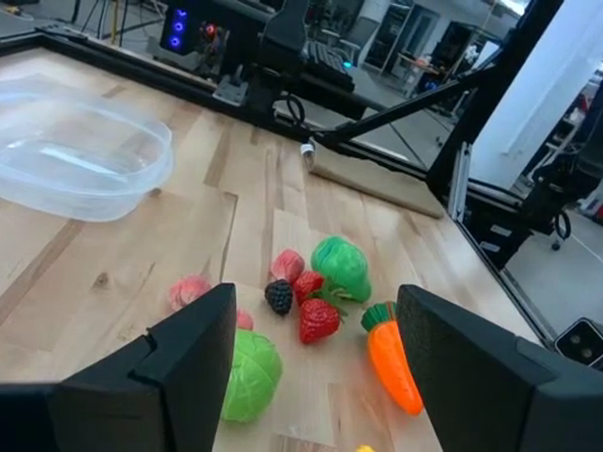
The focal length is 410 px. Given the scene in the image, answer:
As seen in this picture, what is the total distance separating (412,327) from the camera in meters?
0.098

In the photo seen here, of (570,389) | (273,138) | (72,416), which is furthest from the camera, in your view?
(273,138)

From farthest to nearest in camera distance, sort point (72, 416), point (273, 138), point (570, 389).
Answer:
1. point (273, 138)
2. point (570, 389)
3. point (72, 416)

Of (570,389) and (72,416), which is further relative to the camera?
(570,389)

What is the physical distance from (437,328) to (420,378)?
0.052 ft

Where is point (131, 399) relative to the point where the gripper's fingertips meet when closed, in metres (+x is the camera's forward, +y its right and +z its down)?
(-0.062, -0.025, 0.000)

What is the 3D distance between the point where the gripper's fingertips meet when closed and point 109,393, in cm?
7.1

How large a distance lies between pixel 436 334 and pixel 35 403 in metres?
0.074

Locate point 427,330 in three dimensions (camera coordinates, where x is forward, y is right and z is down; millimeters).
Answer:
(90, 28, 23)

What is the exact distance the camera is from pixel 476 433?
0.239 feet

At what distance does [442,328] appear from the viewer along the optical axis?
8.4 centimetres

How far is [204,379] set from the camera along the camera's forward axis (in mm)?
76

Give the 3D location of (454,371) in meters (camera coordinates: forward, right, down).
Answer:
(0.080, 0.030, 0.028)

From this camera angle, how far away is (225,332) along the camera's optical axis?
0.091 m

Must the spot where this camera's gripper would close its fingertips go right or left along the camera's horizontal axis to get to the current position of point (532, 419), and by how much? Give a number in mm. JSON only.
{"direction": "right", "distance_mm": 29}

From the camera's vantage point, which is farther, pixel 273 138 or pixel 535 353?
pixel 273 138

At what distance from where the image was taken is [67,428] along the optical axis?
35 mm

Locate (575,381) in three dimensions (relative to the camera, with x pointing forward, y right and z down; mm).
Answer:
(60, 40, 23)

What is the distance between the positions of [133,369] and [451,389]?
6.0 centimetres

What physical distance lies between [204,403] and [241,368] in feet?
0.481

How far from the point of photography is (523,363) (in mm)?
66

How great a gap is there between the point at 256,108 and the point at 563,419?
25.72 inches

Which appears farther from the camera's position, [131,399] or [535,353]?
[535,353]

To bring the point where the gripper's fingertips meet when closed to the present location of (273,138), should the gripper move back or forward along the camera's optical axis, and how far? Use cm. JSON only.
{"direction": "forward", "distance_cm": 54.3}

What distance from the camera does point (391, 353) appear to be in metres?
0.284

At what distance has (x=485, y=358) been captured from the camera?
2.74 inches

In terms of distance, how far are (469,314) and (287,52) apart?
0.594m
